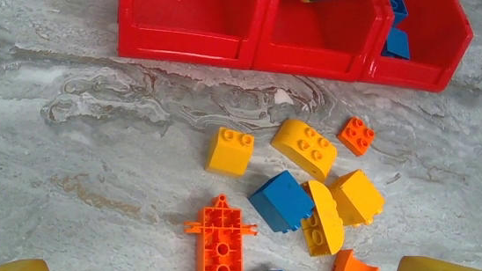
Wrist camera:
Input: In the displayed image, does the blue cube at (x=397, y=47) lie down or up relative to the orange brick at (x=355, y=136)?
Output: up
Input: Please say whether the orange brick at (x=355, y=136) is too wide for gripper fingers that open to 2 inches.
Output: No
